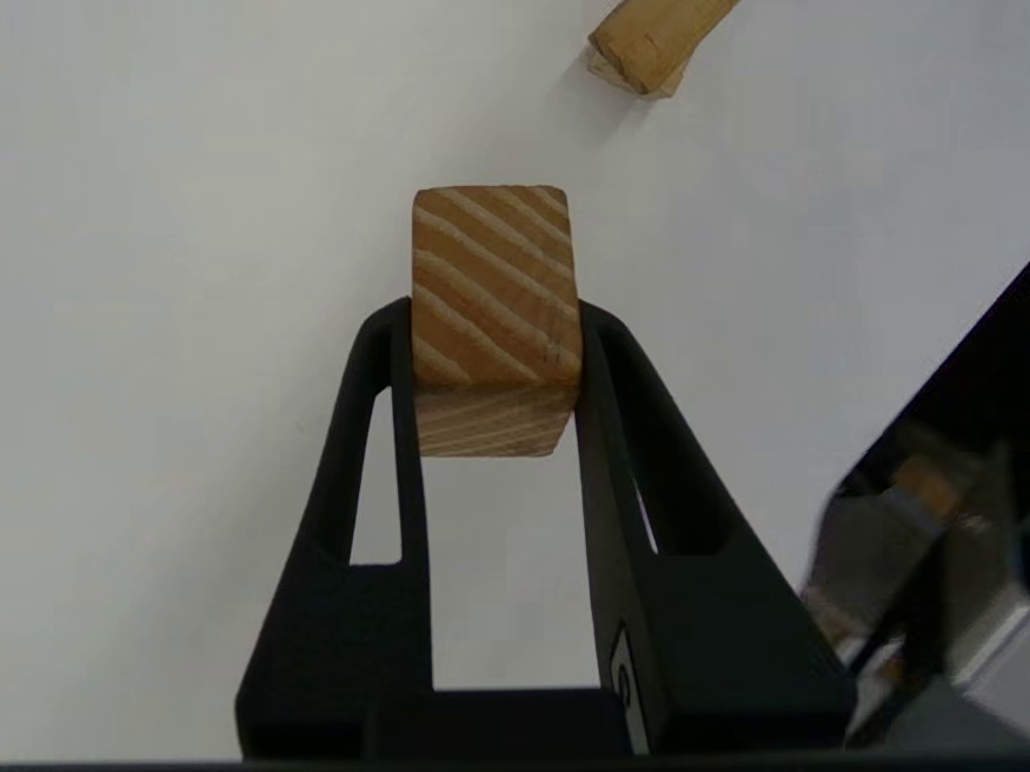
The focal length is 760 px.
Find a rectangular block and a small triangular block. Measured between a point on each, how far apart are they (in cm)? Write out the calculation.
Rectangular block: at (679, 5), depth ~ 27.3 cm
Small triangular block: at (492, 313), depth ~ 11.0 cm
Gap in the image plane ~ 14.4 cm
Depth gap = 27.3 - 11.0 = 16.3 cm
Straight-line distance = sqrt(gap in the image plane**2 + depth gap**2) = sqrt(14.4**2 + 16.3**2) = 21.7 cm
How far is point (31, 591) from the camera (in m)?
0.35
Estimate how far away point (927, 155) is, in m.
0.33
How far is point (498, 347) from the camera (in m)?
0.11
